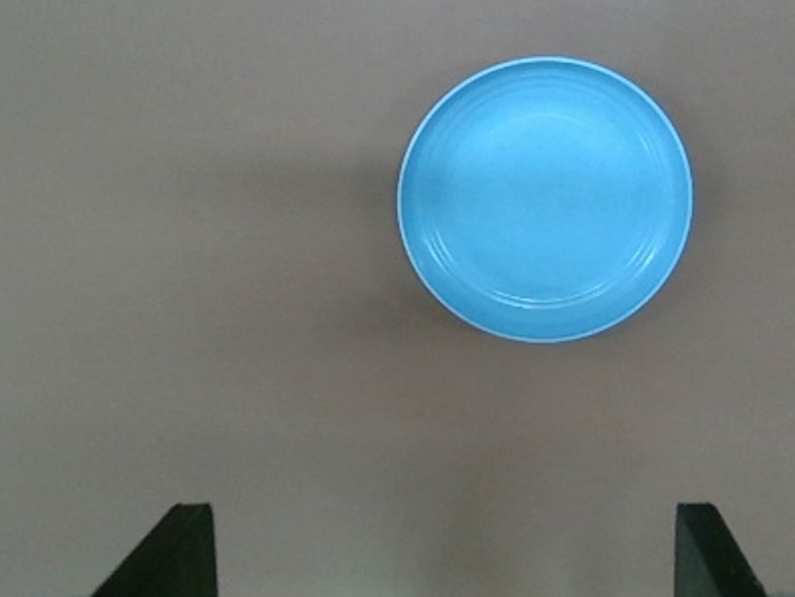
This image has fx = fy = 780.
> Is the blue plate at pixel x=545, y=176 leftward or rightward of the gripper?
right
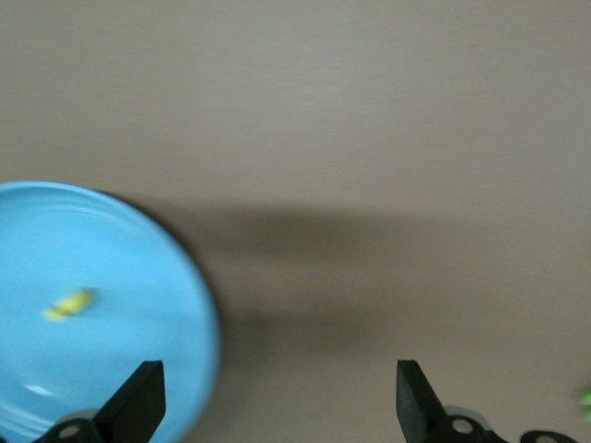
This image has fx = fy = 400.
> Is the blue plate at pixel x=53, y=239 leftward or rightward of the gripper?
left
